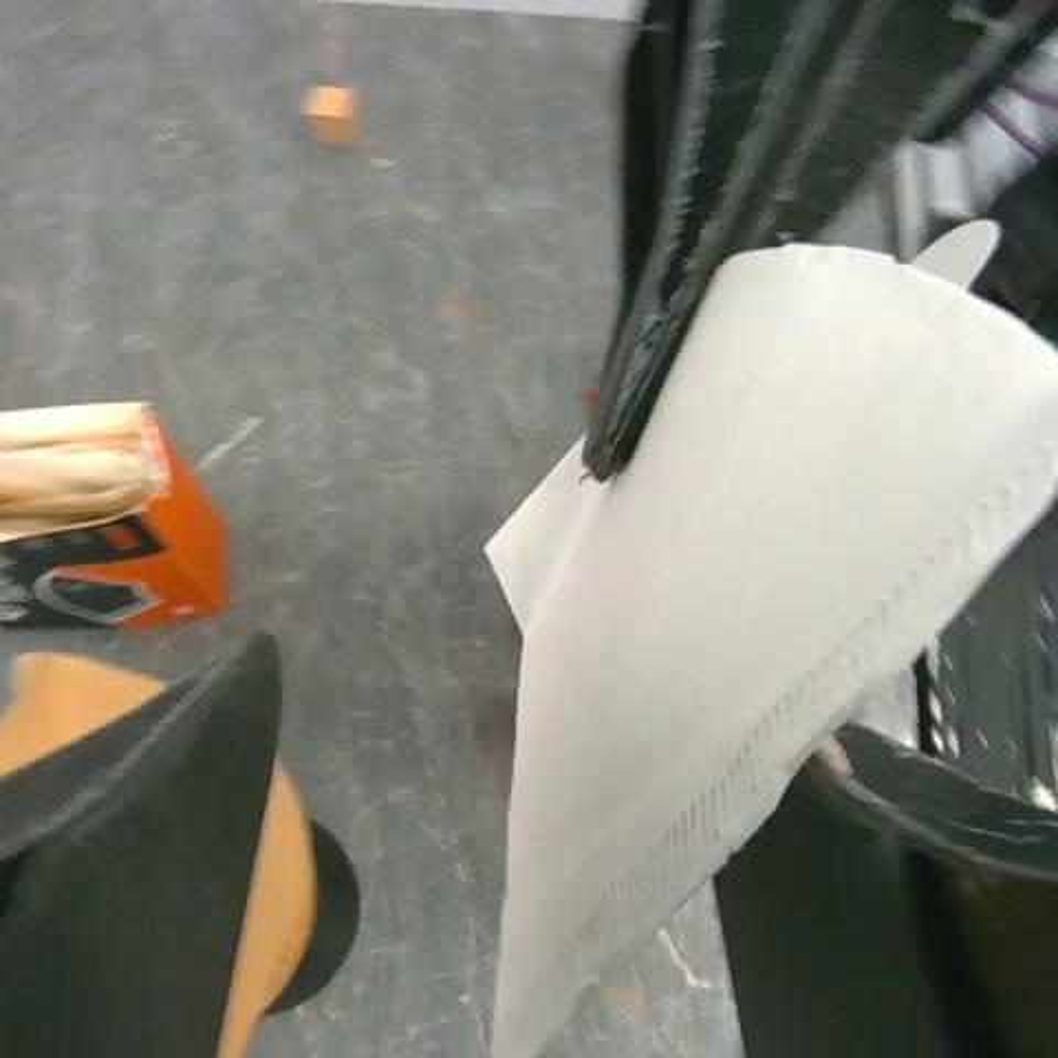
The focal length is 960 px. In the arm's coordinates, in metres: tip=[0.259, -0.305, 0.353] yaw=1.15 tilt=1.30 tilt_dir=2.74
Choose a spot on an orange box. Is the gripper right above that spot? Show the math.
Orange box: at (115, 571)
Going straight down, the gripper lands at: (527, 858)
Offset right in the picture ~ -0.184 m
Offset up in the picture ~ 0.117 m
Picture right, in the arm's axes = (cos(yaw), sin(yaw)) = (cos(1.15), sin(1.15)) = (0.408, 0.913)
Picture up, in the arm's axes = (-sin(yaw), cos(yaw)) = (-0.913, 0.408)
Move = offset right * picture right + offset up * picture up = -0.184 * (0.408, 0.913) + 0.117 * (-0.913, 0.408) = (-0.182, -0.120) m
New position = tip + move = (0.259, -0.305) + (-0.182, -0.120) = (0.077, -0.425) m
Distance to move = sqrt((-0.182)**2 + (-0.120)**2) = 0.218 m
Lined up (within 0.02 m)? 0.218 >= 0.02, so no
